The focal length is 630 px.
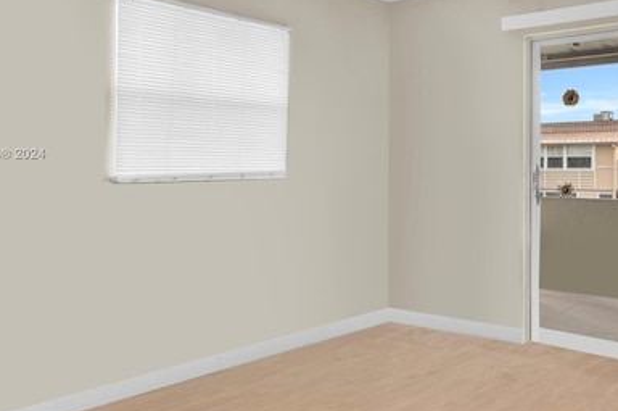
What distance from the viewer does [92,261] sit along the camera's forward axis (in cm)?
343

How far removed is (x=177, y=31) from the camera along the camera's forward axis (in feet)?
12.0

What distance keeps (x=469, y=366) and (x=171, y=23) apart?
2759 millimetres

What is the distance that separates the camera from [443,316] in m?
4.90

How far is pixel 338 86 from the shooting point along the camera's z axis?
4.73 meters

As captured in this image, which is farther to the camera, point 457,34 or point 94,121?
point 457,34

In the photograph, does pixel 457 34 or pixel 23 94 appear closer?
pixel 23 94

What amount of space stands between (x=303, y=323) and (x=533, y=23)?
8.67 feet

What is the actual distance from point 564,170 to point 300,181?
6.13 ft

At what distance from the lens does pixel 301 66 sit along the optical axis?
444 cm

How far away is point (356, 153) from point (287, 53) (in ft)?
3.42

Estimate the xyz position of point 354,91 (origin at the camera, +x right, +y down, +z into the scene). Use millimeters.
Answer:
(361, -898, 4863)

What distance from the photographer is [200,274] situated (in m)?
3.91

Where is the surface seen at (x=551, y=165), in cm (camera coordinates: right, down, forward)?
(173, -29, 437)

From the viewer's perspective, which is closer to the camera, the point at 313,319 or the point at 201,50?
the point at 201,50

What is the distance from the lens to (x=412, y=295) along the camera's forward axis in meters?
5.10

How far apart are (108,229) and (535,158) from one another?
2.90 metres

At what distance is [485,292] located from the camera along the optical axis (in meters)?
4.65

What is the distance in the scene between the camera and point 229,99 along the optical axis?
3960 mm

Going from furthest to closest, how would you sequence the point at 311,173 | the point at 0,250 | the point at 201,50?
the point at 311,173
the point at 201,50
the point at 0,250

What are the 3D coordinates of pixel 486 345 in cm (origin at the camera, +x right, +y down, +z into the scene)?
(125, 98, 443)

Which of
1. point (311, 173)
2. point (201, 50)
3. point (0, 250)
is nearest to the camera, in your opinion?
point (0, 250)

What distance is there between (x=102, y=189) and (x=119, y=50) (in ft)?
2.47
